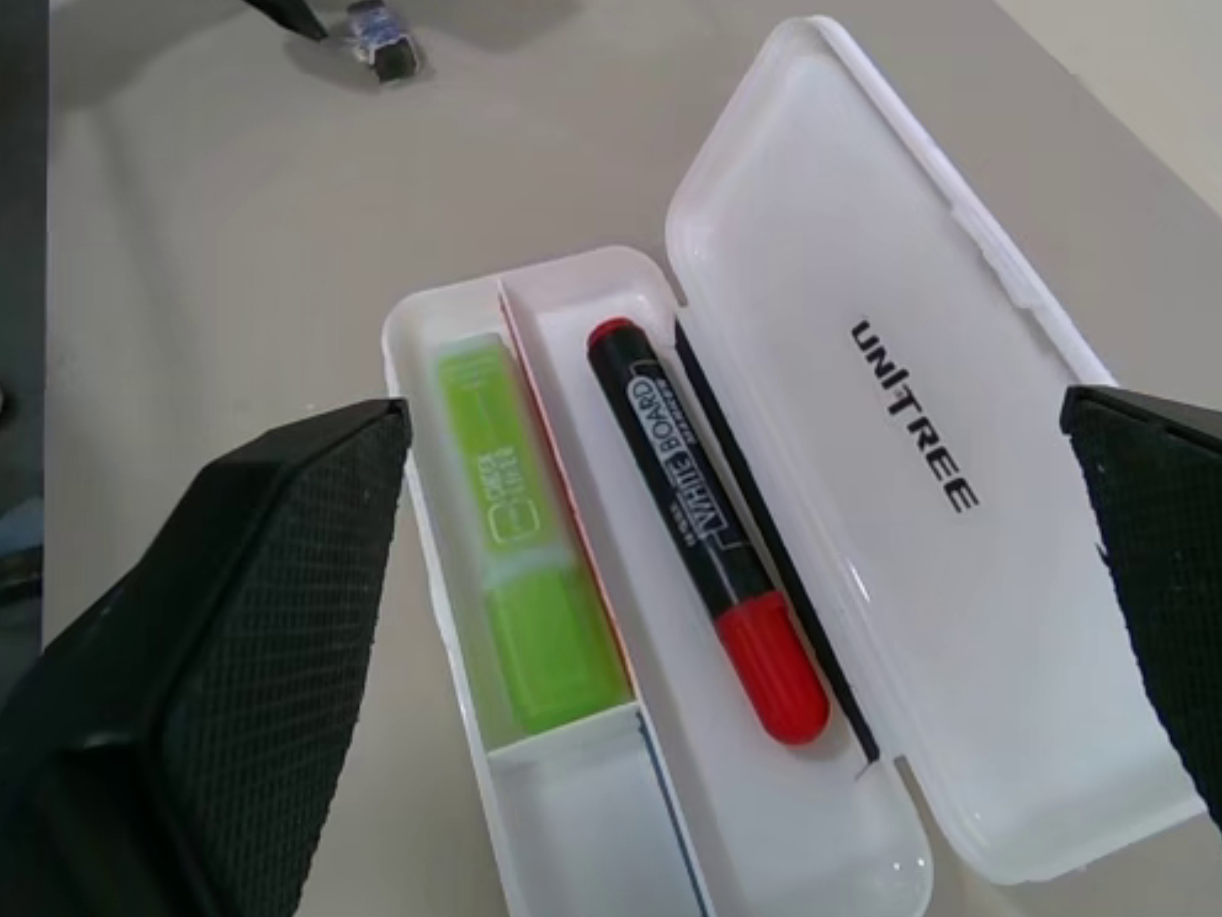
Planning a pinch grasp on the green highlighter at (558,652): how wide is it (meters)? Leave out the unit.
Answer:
0.024
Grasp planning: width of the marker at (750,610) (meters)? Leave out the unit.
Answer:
0.017
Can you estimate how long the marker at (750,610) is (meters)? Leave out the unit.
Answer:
0.124
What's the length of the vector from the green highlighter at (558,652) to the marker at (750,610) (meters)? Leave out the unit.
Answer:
0.046
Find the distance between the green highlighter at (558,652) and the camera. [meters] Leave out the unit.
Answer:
0.226
